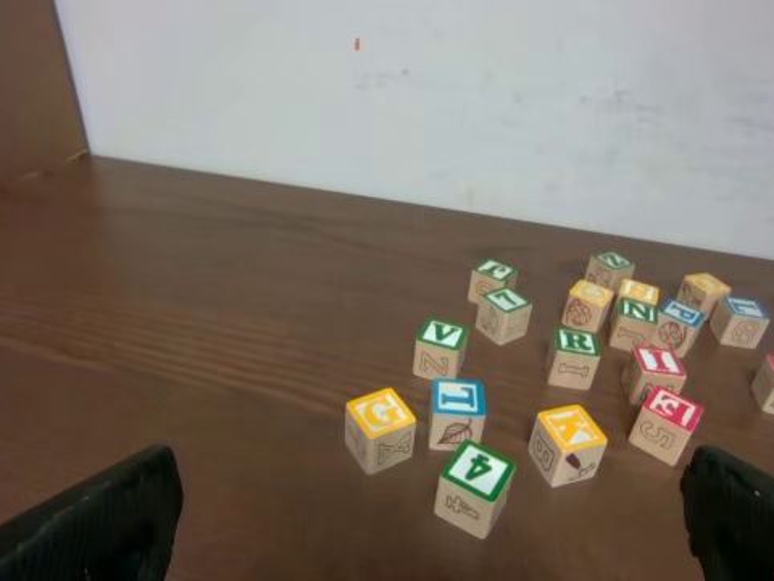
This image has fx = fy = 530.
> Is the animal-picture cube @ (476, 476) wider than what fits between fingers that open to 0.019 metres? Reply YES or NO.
YES
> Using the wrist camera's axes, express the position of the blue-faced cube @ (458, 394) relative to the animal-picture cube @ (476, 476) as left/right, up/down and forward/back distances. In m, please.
left: 0.006, up: 0.031 and forward: 0.048
